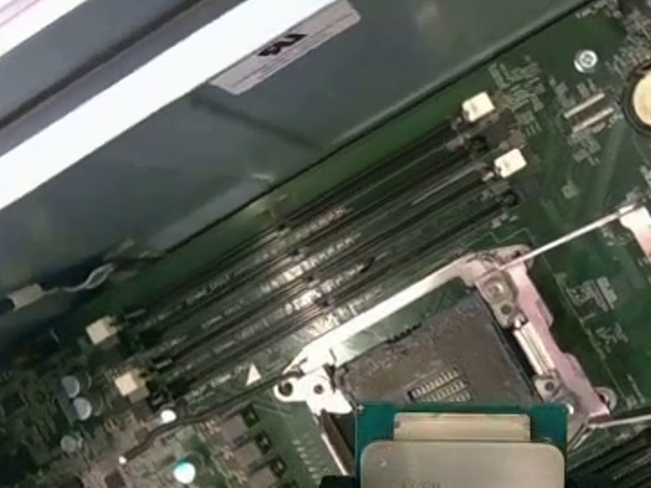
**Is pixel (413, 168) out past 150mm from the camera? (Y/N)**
Y

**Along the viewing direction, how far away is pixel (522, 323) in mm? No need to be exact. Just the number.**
233

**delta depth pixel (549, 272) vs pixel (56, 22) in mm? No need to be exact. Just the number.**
133

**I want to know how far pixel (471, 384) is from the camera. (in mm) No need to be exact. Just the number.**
241

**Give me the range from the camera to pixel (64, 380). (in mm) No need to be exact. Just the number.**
271

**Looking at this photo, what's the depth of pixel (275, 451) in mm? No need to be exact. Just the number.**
262

